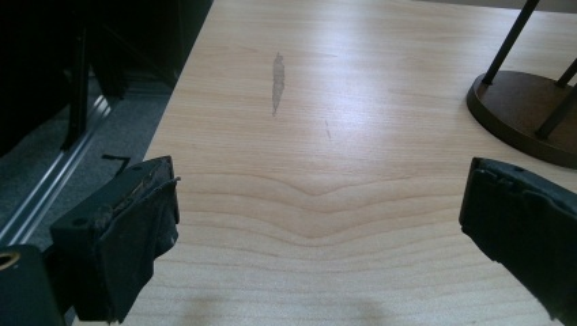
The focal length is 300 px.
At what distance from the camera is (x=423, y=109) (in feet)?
0.72

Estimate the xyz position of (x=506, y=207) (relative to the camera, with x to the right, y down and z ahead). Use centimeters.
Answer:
(5.5, 1.1, 7.4)

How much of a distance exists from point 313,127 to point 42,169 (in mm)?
1162

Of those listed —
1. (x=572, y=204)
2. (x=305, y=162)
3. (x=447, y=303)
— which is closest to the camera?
(x=572, y=204)

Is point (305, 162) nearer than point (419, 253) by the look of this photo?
No

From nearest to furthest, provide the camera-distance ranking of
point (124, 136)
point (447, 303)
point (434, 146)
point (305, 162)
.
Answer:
1. point (447, 303)
2. point (305, 162)
3. point (434, 146)
4. point (124, 136)

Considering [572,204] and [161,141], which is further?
[161,141]

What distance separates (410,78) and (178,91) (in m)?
0.19

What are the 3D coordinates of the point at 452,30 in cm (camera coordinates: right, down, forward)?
(19.3, -15.6, 34.5)

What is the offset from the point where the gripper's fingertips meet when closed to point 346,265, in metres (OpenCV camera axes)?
(0.015, 0.037, 0.014)

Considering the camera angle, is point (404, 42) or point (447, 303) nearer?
point (447, 303)

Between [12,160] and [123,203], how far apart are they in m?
1.31

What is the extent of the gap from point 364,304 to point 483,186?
2.59 inches

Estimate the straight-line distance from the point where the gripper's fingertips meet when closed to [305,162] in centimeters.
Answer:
5.7

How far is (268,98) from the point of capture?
0.21m

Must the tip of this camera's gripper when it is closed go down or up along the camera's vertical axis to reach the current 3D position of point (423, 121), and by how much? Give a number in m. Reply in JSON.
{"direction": "up", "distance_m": 0.037}

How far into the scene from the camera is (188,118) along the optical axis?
7.45 inches

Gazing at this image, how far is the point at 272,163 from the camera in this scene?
167 mm

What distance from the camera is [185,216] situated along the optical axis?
0.453 ft

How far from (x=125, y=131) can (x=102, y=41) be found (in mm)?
364

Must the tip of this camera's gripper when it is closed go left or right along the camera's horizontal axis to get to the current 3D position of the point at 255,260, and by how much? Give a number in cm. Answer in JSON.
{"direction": "left", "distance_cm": 2.4}

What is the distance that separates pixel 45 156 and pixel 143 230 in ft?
4.12

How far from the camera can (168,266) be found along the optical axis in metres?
0.12

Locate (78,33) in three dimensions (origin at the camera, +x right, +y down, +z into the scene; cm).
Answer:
(-74.9, -46.4, 104.3)

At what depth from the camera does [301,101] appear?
0.699 ft

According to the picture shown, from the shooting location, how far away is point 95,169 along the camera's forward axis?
1018 millimetres

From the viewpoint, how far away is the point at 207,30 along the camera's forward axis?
0.939ft
